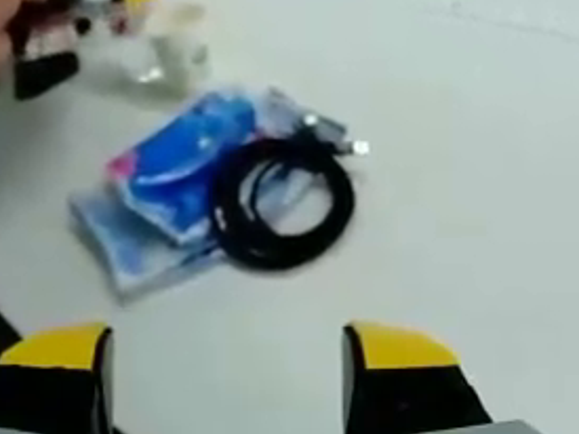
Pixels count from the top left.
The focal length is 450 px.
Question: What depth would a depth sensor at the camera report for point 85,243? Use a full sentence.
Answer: The camera sees point 85,243 at a depth of 0.330 m.

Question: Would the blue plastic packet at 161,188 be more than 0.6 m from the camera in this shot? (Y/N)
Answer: N

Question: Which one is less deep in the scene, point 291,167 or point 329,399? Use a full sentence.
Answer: Of the two, point 291,167 and point 329,399, the one nearest the camera is point 329,399.

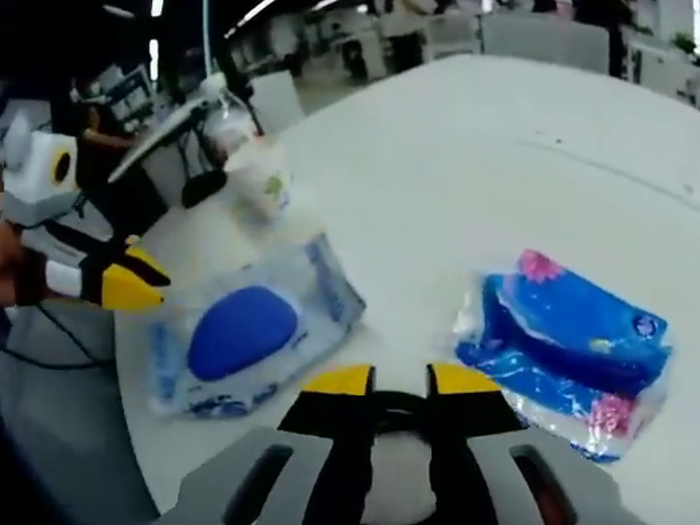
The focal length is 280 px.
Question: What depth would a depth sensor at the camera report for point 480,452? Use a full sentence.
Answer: The camera sees point 480,452 at a depth of 0.052 m.

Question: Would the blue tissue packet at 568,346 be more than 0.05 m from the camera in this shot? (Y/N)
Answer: Y

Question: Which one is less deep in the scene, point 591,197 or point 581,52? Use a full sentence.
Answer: Of the two, point 591,197 and point 581,52, the one nearest the camera is point 591,197.

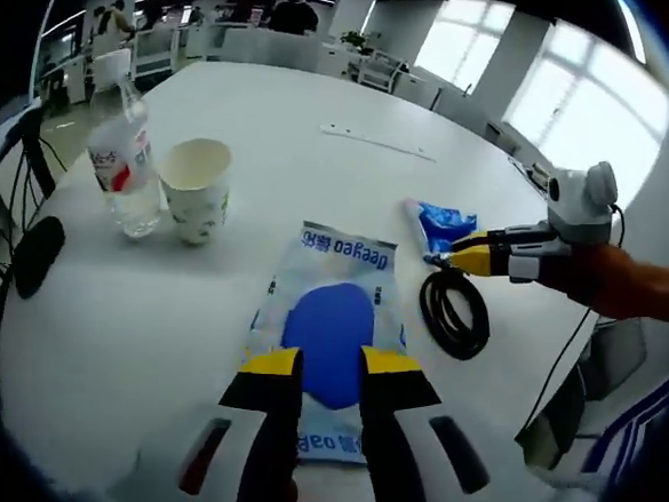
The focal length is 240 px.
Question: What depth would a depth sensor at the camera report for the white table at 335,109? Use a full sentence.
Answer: The camera sees the white table at 335,109 at a depth of 0.531 m.

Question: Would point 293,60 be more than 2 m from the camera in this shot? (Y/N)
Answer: N

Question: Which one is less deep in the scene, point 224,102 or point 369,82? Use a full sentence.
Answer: Of the two, point 224,102 and point 369,82, the one nearest the camera is point 224,102.

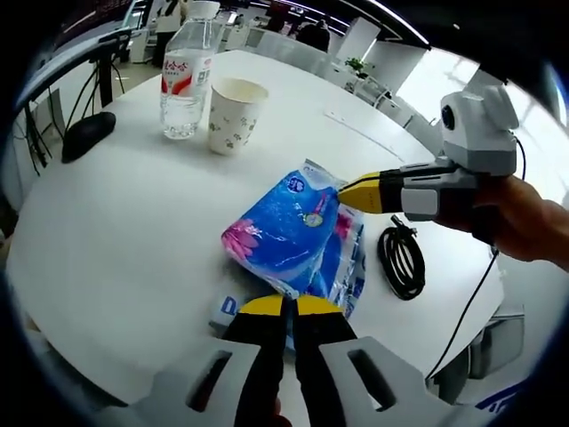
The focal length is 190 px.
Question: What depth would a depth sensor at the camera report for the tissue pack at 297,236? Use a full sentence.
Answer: The camera sees the tissue pack at 297,236 at a depth of 0.142 m.

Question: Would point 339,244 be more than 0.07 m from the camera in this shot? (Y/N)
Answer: Y

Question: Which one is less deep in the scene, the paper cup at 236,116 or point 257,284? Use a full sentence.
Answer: Of the two, the paper cup at 236,116 and point 257,284, the one nearest the camera is point 257,284.

